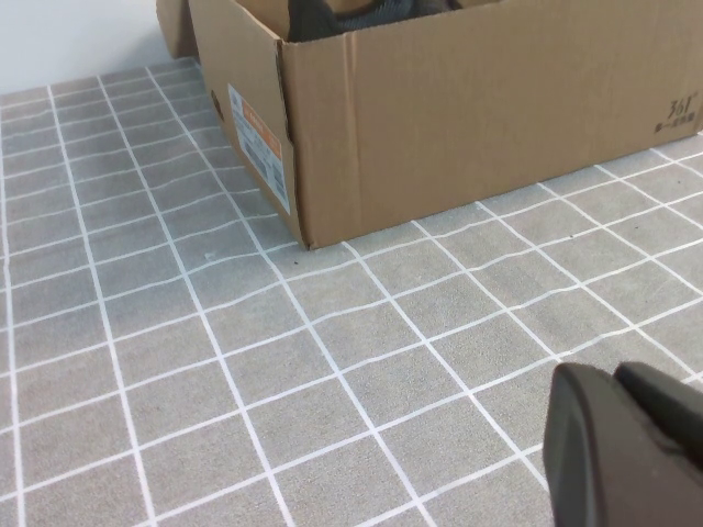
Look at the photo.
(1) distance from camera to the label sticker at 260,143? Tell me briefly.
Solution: Close to 42.5 centimeters.
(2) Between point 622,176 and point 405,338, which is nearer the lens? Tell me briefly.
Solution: Point 405,338.
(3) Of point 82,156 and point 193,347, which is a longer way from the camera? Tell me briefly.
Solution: Point 82,156, I'd say.
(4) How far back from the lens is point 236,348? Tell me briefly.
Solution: Estimated at 34.2 centimeters.
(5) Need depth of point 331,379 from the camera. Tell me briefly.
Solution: 32.0 centimeters.
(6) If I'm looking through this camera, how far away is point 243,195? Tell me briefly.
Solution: Somewhere near 46.6 centimeters.
